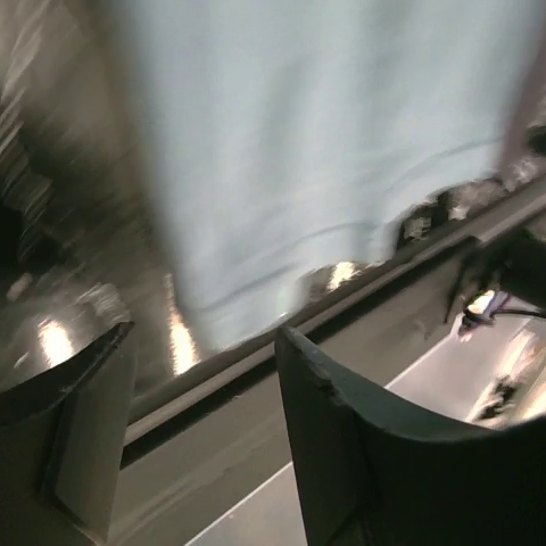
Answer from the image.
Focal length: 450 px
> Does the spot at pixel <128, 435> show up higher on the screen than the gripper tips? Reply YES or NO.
NO
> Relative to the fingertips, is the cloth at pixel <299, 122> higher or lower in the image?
higher
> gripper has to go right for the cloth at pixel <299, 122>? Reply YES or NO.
YES
